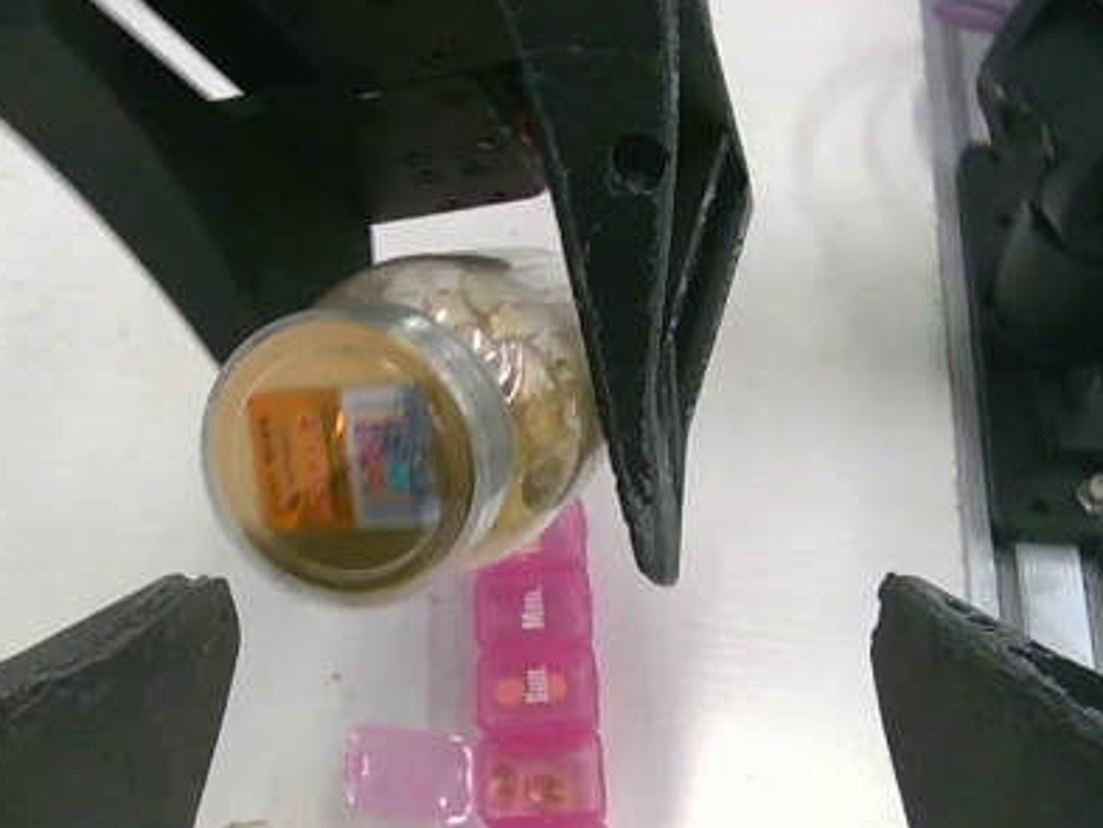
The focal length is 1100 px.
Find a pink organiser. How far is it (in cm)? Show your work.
Pixel: (523, 602)
Edge pixels: (475, 606), (590, 606)
Apparent size = 590 - 475 = 115 px
Actual size ≈ 3.9 cm
Depth = focal length * actual size / apparent size = 1100 * 3.9 / 115 = 37.3 cm
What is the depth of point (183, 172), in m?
0.165
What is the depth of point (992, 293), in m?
0.427
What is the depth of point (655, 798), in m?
0.350
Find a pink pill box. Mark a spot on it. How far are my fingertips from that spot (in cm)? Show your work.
Where the fingertips would meet: pixel (546, 605), depth ≈ 14.9 cm
Pink pill box: pixel (534, 686), depth ≈ 35.0 cm
Forward = object depth - fingertip depth = 35.0 - 14.9 = 20.1 cm
Right of the fingertips ≈ -0.4 cm
Down from the fingertips ≈ 5.0 cm
Straight-line distance = sqrt(forward^2 + right^2 + down^2) = sqrt(20.1^2 + (-0.4)^2 + 5.0^2) = 20.7 cm
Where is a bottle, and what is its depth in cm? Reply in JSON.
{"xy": [405, 430], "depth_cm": 13.9}
